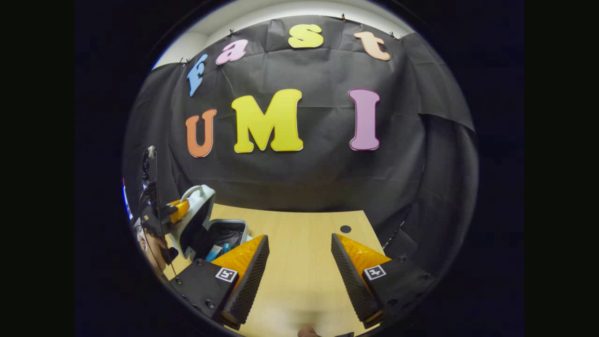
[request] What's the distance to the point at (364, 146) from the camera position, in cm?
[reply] Around 63.2 centimeters.
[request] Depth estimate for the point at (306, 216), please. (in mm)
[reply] Approximately 750 millimeters.
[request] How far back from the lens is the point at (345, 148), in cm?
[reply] Estimated at 64.5 centimeters.
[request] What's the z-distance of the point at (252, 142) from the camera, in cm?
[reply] I'd say 70.6 centimeters.
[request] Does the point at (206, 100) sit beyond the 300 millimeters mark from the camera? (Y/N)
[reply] Y
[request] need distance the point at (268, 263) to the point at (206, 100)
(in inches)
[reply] About 41.6 inches, straight-line.
